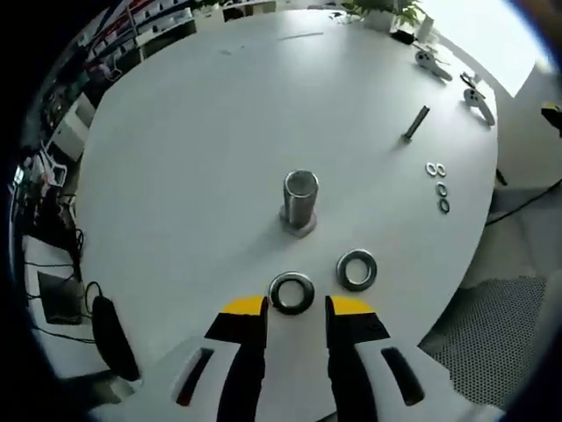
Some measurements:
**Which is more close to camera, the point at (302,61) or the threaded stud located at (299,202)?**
threaded stud located at (299,202)

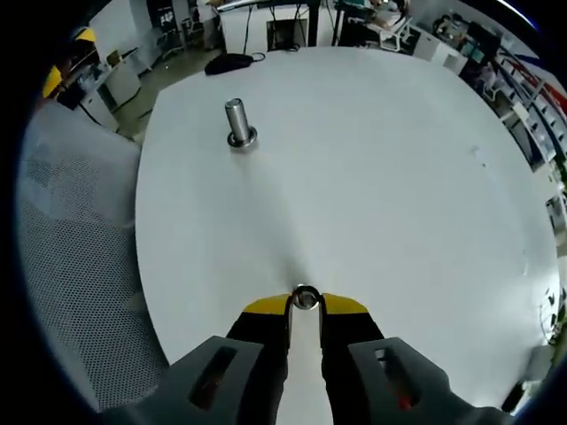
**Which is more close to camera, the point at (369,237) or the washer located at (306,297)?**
washer located at (306,297)

